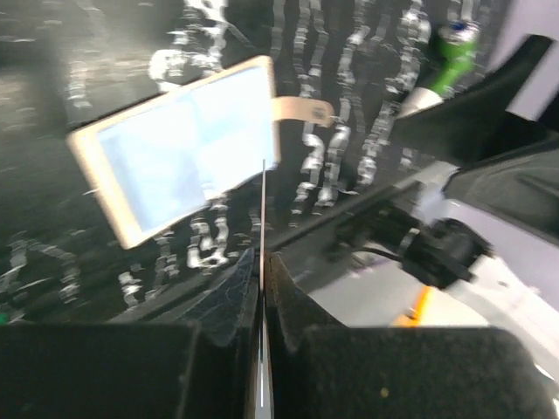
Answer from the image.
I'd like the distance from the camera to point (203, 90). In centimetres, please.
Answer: 27.2 centimetres.
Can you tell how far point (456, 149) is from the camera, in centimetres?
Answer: 28.1 centimetres.
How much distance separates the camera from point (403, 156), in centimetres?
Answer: 54.4 centimetres.
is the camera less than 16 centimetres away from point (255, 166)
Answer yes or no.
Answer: No.
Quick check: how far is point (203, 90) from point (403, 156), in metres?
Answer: 0.358 metres.
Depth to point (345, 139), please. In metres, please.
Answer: 0.429 metres.
